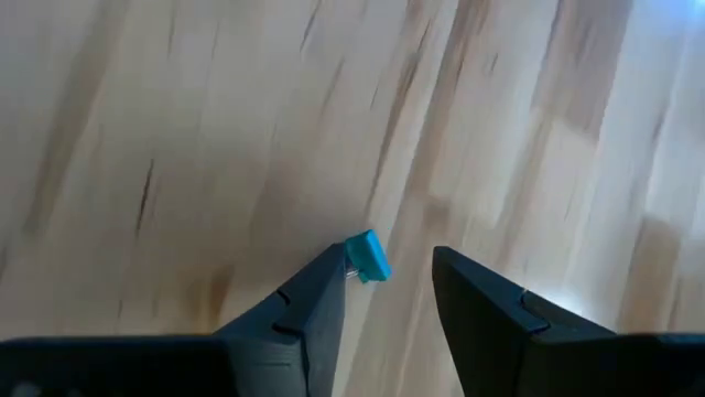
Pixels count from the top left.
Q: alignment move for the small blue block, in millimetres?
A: 8 mm left, then 1 mm up.
